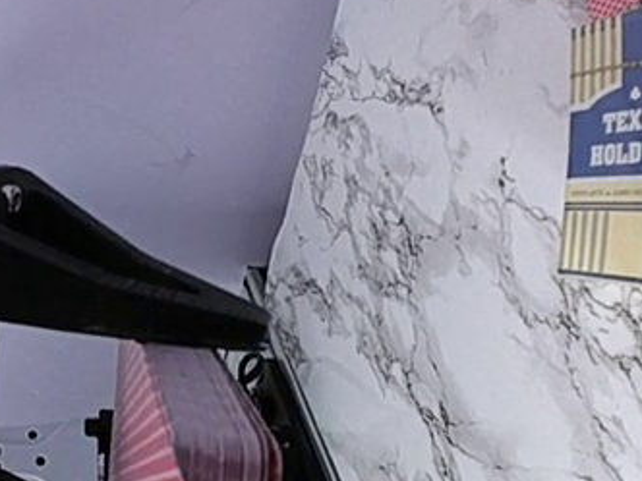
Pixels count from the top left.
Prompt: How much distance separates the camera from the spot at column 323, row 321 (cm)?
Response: 46 centimeters

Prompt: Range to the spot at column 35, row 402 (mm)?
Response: 650 millimeters

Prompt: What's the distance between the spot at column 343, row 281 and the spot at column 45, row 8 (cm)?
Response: 31 centimeters

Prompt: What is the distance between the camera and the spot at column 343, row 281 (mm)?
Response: 436 millimeters

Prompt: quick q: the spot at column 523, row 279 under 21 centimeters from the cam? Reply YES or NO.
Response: NO

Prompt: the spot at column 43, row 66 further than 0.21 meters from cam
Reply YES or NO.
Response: YES

